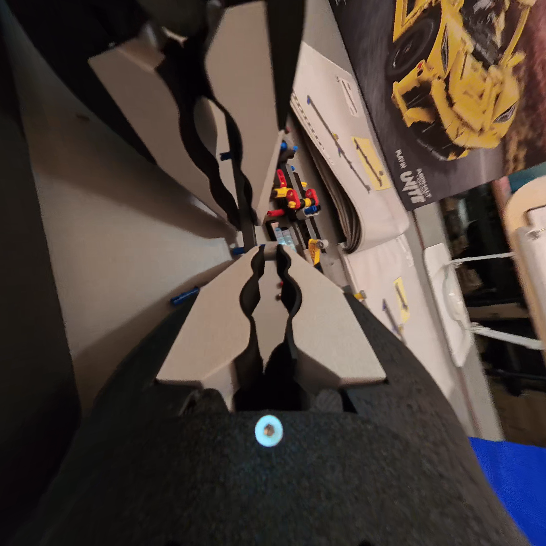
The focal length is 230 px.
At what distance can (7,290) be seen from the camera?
0.079 m

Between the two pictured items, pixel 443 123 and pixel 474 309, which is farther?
pixel 474 309

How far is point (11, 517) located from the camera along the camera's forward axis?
0.226 feet

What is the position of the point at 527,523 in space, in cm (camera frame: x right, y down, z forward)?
(25.1, 24.7, 22.6)

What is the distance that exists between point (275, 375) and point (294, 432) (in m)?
0.113

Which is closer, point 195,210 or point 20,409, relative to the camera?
point 20,409

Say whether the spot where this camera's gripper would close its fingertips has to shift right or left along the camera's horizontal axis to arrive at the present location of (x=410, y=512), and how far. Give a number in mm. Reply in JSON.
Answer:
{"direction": "right", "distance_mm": 24}

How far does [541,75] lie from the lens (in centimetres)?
26.3

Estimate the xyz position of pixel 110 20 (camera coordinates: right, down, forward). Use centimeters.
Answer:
(-5.3, -8.2, 7.5)

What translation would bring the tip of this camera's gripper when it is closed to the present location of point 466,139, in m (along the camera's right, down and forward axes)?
(0.272, -0.172, 0.168)

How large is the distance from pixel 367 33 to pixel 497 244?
5.059 ft

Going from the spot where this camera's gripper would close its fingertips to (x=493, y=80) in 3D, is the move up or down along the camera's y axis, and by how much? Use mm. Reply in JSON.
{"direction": "up", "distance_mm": 226}

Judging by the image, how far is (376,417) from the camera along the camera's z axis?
55 mm

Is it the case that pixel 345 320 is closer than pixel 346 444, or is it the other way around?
pixel 346 444

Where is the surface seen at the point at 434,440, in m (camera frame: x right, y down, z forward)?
(0.036, 0.038, 0.052)

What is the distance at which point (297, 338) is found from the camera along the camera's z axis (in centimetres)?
7.5

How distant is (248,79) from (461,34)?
390mm

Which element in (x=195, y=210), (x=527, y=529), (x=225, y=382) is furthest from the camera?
(x=527, y=529)

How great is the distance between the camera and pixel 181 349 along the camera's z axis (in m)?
0.072

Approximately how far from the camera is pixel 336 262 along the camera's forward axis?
240mm

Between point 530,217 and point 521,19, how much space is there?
0.229 meters

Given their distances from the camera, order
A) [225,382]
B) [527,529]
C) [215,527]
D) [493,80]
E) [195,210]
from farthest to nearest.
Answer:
[493,80] → [527,529] → [195,210] → [225,382] → [215,527]

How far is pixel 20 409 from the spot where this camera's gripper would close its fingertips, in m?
0.127

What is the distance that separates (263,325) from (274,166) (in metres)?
0.104

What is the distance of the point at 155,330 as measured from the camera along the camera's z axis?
0.078 meters

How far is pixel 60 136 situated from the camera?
0.110m
